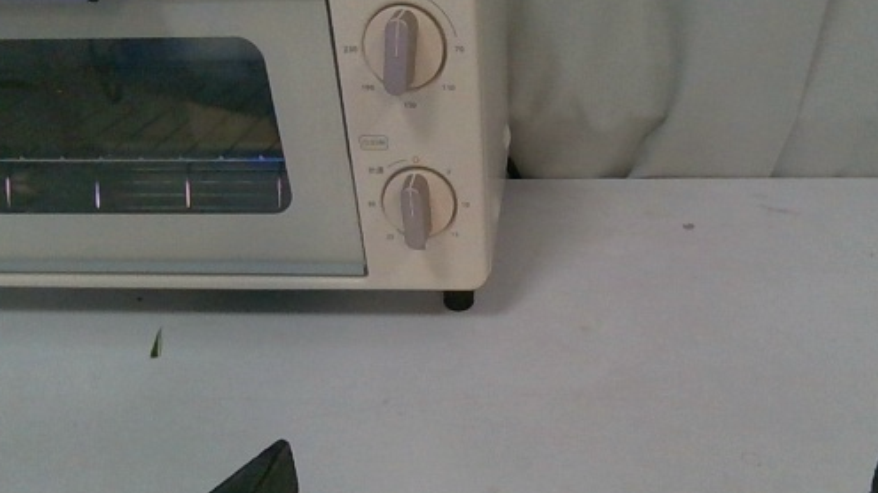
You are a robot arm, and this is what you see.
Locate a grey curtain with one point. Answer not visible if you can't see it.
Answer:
[797, 11]
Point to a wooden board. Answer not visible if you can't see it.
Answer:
not visible
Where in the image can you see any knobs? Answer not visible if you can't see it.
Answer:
[403, 52]
